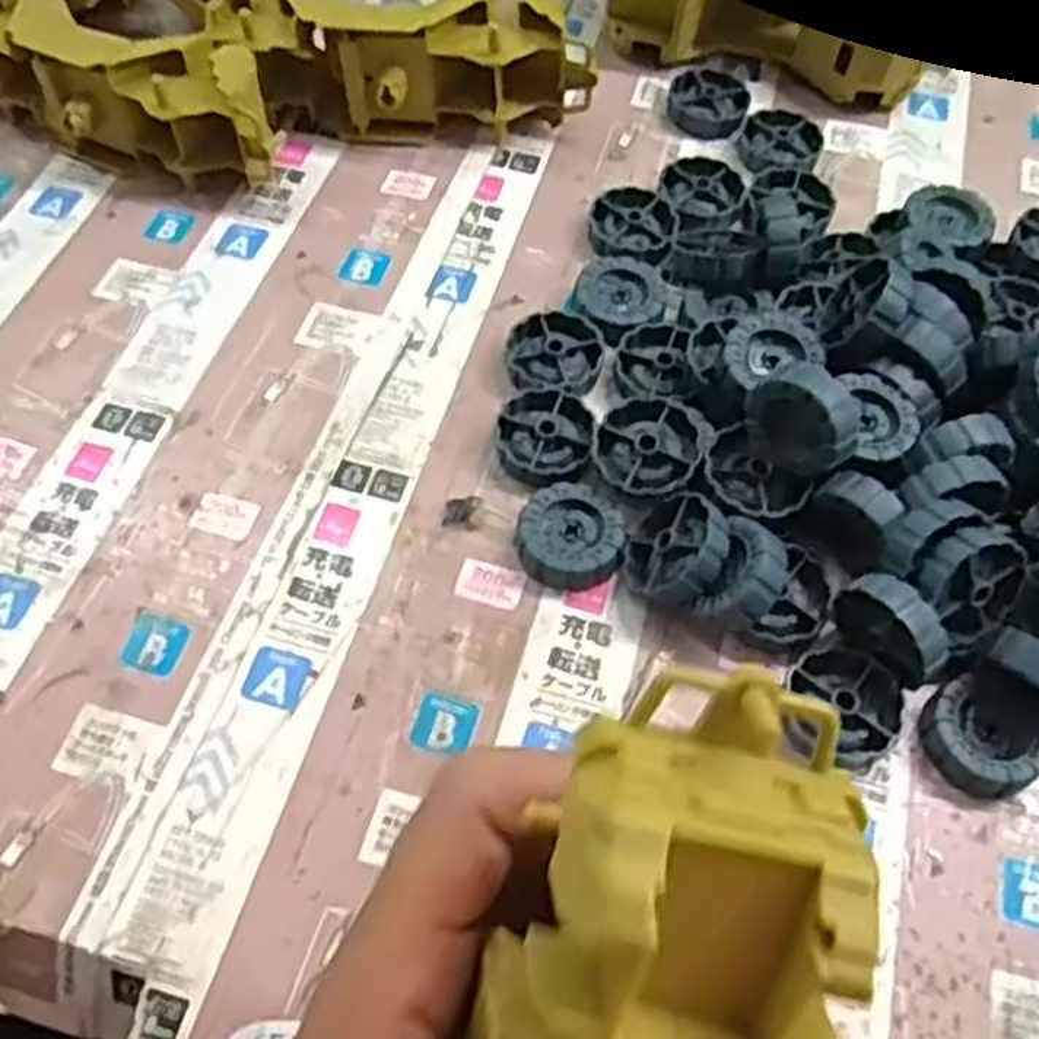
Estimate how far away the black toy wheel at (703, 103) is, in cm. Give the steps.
Endpoints: (666, 102), (750, 102)
True size ≈ 4.1 cm
Size in the image = 750 − 666 = 84 px
Focal length ≈ 1050 px
Depth = focal length × true size / size in the image = 1050 × 4.1 / 84 = 51.2 cm
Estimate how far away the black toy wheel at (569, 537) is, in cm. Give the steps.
Endpoints: (513, 537), (626, 537)
True size ≈ 4.1 cm
Size in the image = 626 − 513 = 113 px
Depth = focal length × true size / size in the image = 1050 × 4.1 / 113 = 38.1 cm
